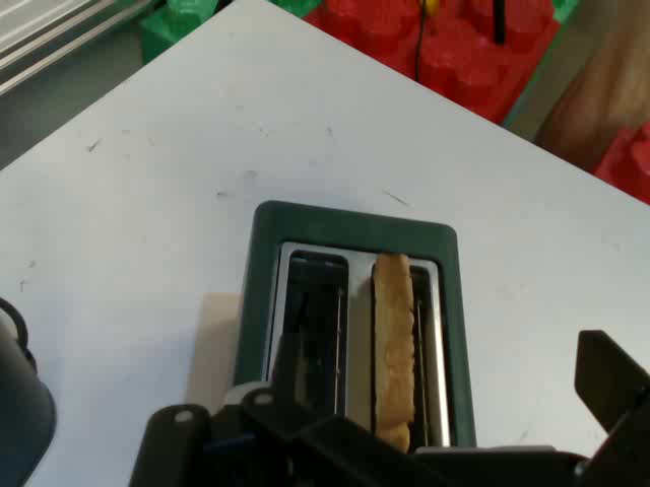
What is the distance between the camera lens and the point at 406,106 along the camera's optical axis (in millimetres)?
674

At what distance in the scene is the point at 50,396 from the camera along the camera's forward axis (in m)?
0.430

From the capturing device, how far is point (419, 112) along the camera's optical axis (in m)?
0.671

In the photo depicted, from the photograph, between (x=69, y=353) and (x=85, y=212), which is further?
(x=85, y=212)

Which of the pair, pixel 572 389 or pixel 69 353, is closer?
pixel 69 353

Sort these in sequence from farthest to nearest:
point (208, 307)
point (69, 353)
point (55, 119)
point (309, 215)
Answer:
point (55, 119)
point (208, 307)
point (69, 353)
point (309, 215)

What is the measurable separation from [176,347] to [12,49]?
1.263 ft

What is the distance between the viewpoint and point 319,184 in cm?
58.9

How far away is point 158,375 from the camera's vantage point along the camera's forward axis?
0.458m

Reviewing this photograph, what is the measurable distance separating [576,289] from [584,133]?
0.660m

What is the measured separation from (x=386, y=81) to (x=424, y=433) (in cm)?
47.0

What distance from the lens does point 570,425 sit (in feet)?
1.600

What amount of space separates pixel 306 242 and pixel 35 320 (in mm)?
244

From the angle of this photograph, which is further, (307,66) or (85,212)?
(307,66)

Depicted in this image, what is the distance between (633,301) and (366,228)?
13.18 inches

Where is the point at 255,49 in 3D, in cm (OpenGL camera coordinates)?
(-7.8, 21.6, -68.7)

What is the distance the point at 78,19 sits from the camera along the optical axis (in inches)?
26.66

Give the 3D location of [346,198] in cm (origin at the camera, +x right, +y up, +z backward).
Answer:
(2.0, 4.3, -58.5)

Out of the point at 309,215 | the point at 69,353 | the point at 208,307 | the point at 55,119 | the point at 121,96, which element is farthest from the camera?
the point at 55,119

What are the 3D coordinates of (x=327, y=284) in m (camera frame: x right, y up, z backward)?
(0.001, -0.025, -0.366)

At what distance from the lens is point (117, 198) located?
0.542 meters

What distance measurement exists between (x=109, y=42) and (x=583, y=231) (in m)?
0.566

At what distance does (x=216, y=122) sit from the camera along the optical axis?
613 mm
